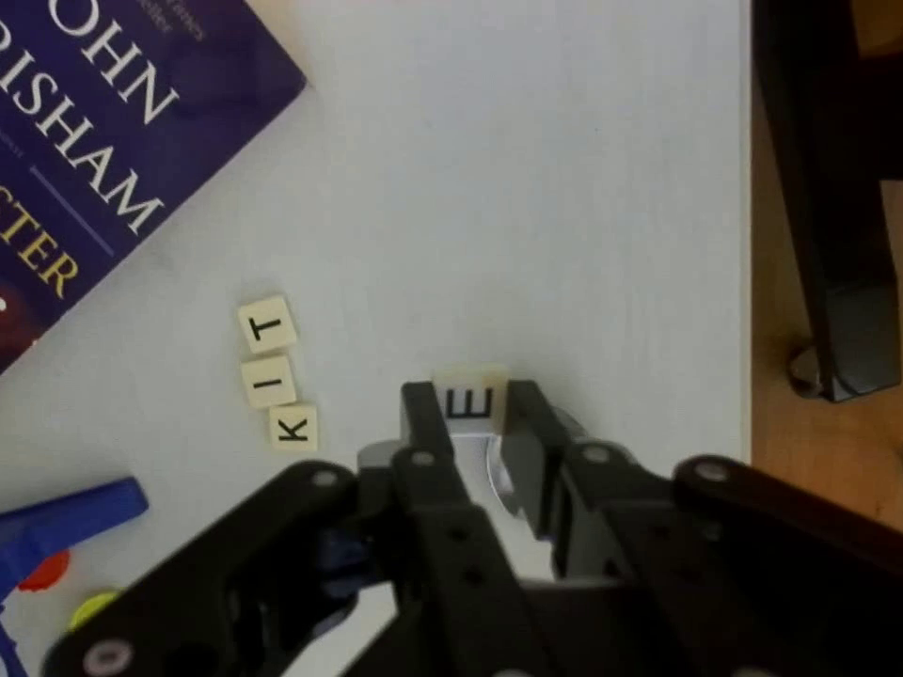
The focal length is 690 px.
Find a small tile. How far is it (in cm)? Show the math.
Location: (268, 379)
Edges: (245, 387), (292, 377)
Apparent size = √((292 − 245)² + (387 − 377)²) = 48 px
Actual size ≈ 1.8 cm
Distance from the camera = focal length × actual size / apparent size = 690 × 1.8 / 48 = 25.9 cm
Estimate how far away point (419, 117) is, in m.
0.234
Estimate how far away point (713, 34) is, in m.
0.220
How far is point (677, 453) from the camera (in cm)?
25.9
